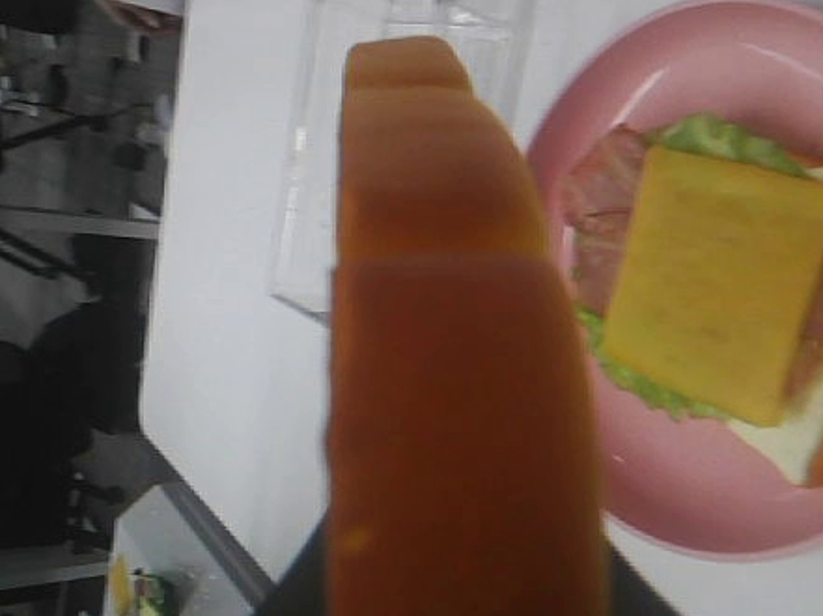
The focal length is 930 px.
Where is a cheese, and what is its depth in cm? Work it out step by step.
Position in the image: (728, 239)
Endpoints: (697, 397), (754, 167)
Apparent size = √((754 − 697)² + (397 − 167)²) = 237 px
True size ≈ 8.5 cm
Distance from the camera = focal length × true size ÷ apparent size = 930 × 8.5 ÷ 237 = 33.4 cm
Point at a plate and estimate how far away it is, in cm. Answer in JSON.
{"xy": [775, 66], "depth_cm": 35.1}
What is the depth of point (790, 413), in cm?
32.2
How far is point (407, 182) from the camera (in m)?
0.085
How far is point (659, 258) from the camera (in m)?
0.357
